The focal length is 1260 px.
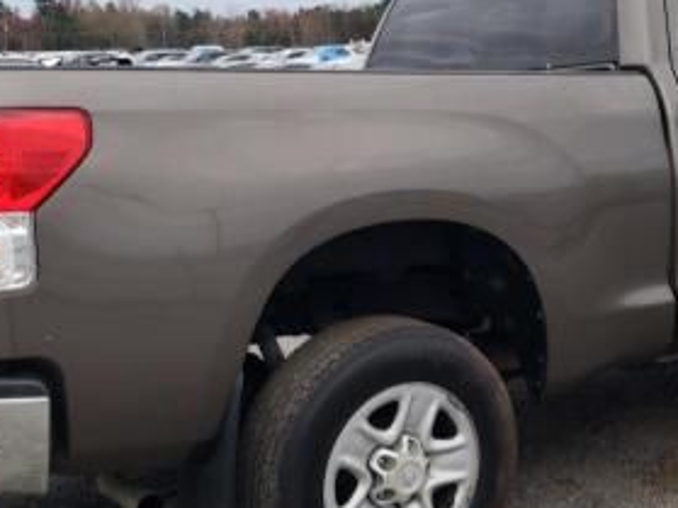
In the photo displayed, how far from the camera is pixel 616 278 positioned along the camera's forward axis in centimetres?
372

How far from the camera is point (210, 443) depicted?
322 centimetres

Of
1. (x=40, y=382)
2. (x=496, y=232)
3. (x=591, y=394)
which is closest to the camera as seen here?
(x=40, y=382)

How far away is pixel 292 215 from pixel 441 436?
756 mm

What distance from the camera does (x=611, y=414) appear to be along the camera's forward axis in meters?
5.03

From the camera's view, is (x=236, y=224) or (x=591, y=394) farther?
(x=591, y=394)

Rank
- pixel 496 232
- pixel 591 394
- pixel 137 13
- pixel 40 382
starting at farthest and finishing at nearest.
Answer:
pixel 137 13
pixel 591 394
pixel 496 232
pixel 40 382

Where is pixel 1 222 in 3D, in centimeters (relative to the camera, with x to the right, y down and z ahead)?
(-73, -7, 287)

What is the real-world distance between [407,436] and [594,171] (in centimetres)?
98

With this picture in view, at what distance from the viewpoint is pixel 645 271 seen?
379 cm

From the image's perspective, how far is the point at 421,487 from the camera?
333 cm

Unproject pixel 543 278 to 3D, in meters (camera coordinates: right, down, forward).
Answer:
(0.59, 0.07, 3.58)

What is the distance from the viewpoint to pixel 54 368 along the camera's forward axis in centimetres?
294

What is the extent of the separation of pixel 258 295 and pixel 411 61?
2.00 m

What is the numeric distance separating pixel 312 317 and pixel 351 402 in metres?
0.66

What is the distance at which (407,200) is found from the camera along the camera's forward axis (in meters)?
3.31

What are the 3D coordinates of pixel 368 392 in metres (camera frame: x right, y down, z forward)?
(0.08, 0.35, 3.20)

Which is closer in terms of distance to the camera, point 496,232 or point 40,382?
point 40,382

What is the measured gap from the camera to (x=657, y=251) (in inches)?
149

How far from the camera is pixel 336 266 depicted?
350cm

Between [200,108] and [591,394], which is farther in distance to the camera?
[591,394]

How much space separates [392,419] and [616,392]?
2.30 m

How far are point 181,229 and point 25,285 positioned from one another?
36 centimetres
